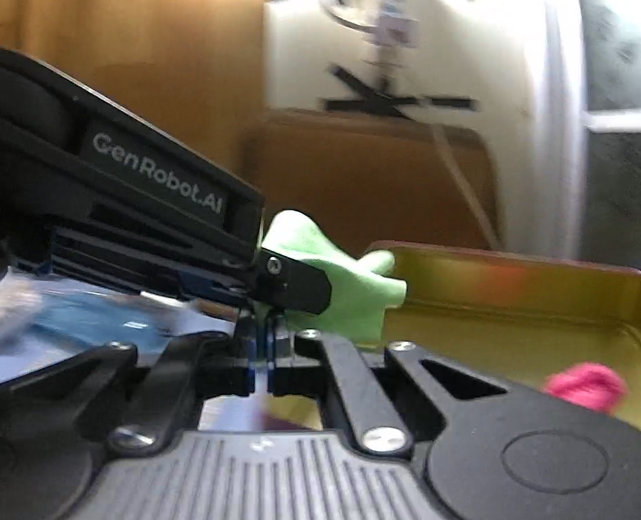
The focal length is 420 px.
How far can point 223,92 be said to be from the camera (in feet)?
1.808

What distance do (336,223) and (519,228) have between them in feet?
1.007

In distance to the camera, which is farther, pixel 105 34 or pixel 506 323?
pixel 105 34

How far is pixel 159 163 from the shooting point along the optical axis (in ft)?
0.262

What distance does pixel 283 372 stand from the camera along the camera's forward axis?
94mm

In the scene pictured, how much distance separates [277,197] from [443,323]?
0.277m

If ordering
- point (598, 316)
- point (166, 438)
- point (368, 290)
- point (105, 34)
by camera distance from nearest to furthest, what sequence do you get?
point (166, 438) → point (368, 290) → point (598, 316) → point (105, 34)

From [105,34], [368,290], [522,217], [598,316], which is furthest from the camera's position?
[522,217]

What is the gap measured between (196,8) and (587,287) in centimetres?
61.7

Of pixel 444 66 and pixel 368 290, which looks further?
pixel 444 66

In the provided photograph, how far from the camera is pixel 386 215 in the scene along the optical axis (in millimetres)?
544

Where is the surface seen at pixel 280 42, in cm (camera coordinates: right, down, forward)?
(-4.9, -30.5, 53.9)

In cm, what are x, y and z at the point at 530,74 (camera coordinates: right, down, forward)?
(34.0, -27.5, 55.7)

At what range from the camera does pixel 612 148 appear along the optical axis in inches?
17.84

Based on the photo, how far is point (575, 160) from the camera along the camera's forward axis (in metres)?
0.530

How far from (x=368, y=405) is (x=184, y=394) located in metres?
0.032

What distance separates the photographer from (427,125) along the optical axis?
55.5cm

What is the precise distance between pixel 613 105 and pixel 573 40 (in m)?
0.129

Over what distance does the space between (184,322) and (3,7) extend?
648mm

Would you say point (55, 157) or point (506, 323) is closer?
point (55, 157)

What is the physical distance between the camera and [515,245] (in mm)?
629

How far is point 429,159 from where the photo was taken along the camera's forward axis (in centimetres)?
53.6

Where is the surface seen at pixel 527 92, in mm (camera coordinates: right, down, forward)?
(336, -249, 571)
